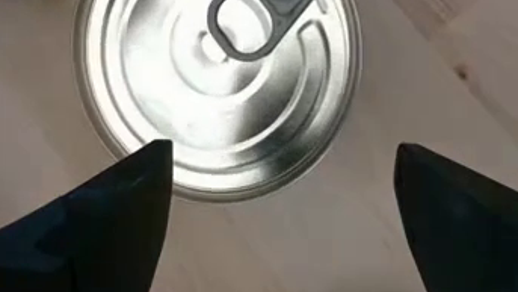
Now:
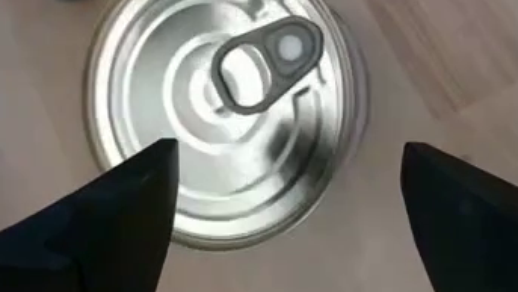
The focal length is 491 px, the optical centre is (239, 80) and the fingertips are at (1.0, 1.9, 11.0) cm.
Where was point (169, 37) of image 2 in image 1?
out of view
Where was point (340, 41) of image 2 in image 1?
out of view
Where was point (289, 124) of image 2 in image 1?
[296, 61]
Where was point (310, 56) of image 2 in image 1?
out of view
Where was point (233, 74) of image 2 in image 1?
[230, 23]
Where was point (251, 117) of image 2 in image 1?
[256, 62]
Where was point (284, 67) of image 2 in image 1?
[282, 6]
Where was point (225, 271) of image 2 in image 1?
[240, 221]
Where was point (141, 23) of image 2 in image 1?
out of view
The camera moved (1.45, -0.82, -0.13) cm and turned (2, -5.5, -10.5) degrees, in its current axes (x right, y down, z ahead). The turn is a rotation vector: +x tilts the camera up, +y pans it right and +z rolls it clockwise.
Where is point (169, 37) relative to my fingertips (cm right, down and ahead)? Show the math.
In image 1: out of view, so can't triangulate
Depth by eye ≈ 14.2 cm
Right of the camera = (x - centre x) * depth / focal length = (169 - 239) * 14.2 / 491 = -2.0 cm
Down from the camera = (y - centre y) * depth / focal length = (37 - 80) * 14.2 / 491 = -1.2 cm
Offset = (right, down, depth) - fingertips = (-2.0, -1.2, 14.2) - (1.0, 1.9, 11.0) = (-3.0, -3.1, 3.2) cm
Between the fingers? no
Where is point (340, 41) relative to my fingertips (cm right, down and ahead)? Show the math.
In image 1: out of view, so can't triangulate
Depth by eye ≈ 12.8 cm
Right of the camera = (x - centre x) * depth / focal length = (340 - 239) * 12.8 / 491 = 2.6 cm
Down from the camera = (y - centre y) * depth / focal length = (41 - 80) * 12.8 / 491 = -1.0 cm
Offset = (right, down, depth) - fingertips = (2.6, -1.0, 12.8) - (1.0, 1.9, 11.0) = (1.6, -2.9, 1.8) cm
Between the fingers? no
